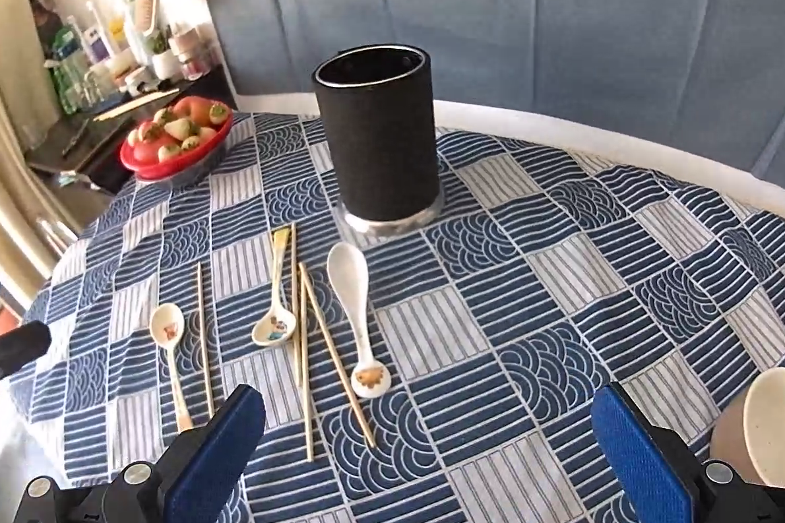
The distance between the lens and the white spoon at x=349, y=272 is 35.5 cm.
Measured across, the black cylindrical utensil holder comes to 9.5 cm.
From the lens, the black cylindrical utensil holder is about 29.5 cm away.
